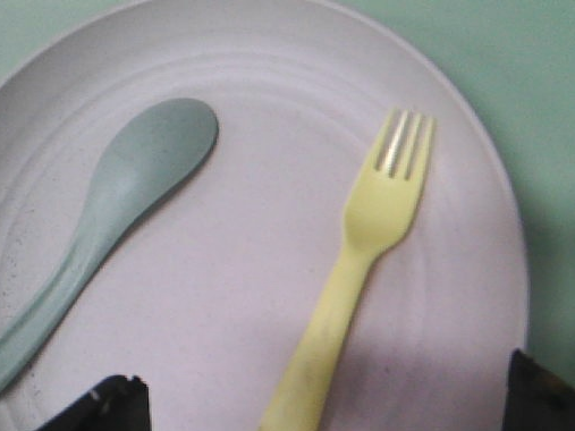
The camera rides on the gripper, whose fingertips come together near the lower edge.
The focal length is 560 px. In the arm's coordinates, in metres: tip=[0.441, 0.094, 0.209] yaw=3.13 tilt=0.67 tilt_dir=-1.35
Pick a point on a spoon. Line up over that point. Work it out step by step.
Spoon: pixel (168, 141)
Where the gripper would land: (367, 418)
Offset right in the image ≈ -0.071 m
Offset up in the image ≈ 0.105 m
Image right, in the arm's axes = (cos(yaw), sin(yaw)) = (cos(3.13), sin(3.13)) = (-1.000, 0.012)
Image up, in the arm's axes = (-sin(yaw), cos(yaw)) = (-0.012, -1.000)
Move = offset right × image right + offset up × image up = -0.071 × (-1.000, 0.012) + 0.105 × (-0.012, -1.000) = (0.070, -0.106) m
Target = tip + move = (0.441, 0.094) + (0.070, -0.106) = (0.511, -0.012) m
Length of the move = √(0.070² + (-0.106)²) = 0.127 m
Lined up already (within 0.02 m)? 0.127 ≥ 0.02, so no
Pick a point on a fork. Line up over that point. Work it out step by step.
Fork: pixel (381, 204)
Where the gripper would land: (367, 418)
Offset right in the image ≈ 0.009 m
Offset up in the image ≈ 0.076 m
Image right, in the arm's axes = (cos(yaw), sin(yaw)) = (cos(3.13), sin(3.13)) = (-1.000, 0.012)
Image up, in the arm's axes = (-sin(yaw), cos(yaw)) = (-0.012, -1.000)
Move = offset right × image right + offset up × image up = 0.009 × (-1.000, 0.012) + 0.076 × (-0.012, -1.000) = (-0.010, -0.076) m
Target = tip + move = (0.441, 0.094) + (-0.010, -0.076) = (0.431, 0.018) m
Length of the move = √((-0.010)² + (-0.076)²) = 0.077 m
Lined up already (within 0.02 m)? 0.077 ≥ 0.02, so no
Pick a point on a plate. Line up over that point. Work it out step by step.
Plate: pixel (197, 306)
Where the gripper would land: (367, 418)
Offset right in the image ≈ -0.062 m
Offset up in the image ≈ 0.042 m
Image right, in the arm's axes = (cos(yaw), sin(yaw)) = (cos(3.13), sin(3.13)) = (-1.000, 0.012)
Image up, in the arm's axes = (-sin(yaw), cos(yaw)) = (-0.012, -1.000)
Move = offset right × image right + offset up × image up = -0.062 × (-1.000, 0.012) + 0.042 × (-0.012, -1.000) = (0.061, -0.043) m
Target = tip + move = (0.441, 0.094) + (0.061, -0.043) = (0.502, 0.051) m
Length of the move = √(0.061² + (-0.043)²) = 0.075 m
Lined up already (within 0.02 m)? 0.075 ≥ 0.02, so no
